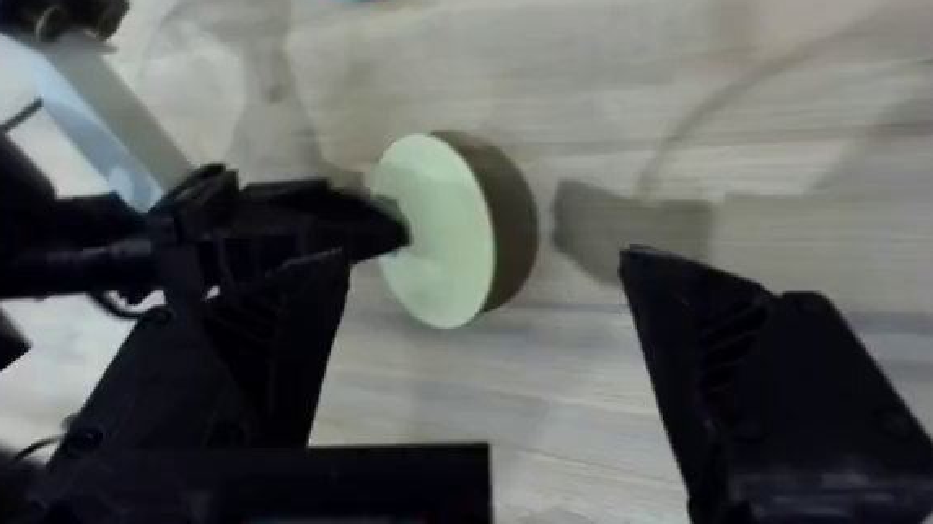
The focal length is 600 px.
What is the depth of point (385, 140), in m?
0.377
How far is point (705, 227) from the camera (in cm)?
29.5
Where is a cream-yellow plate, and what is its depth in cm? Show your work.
Location: (438, 274)
Endpoints: (422, 136), (447, 328)
Size in pixels = √((447 − 422)² + (328 − 136)²) = 194 px
Real size ≈ 11.1 cm
Distance from the camera = focal length × real size / size in pixels = 600 × 11.1 / 194 = 34.3 cm
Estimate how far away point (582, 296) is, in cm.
33.2
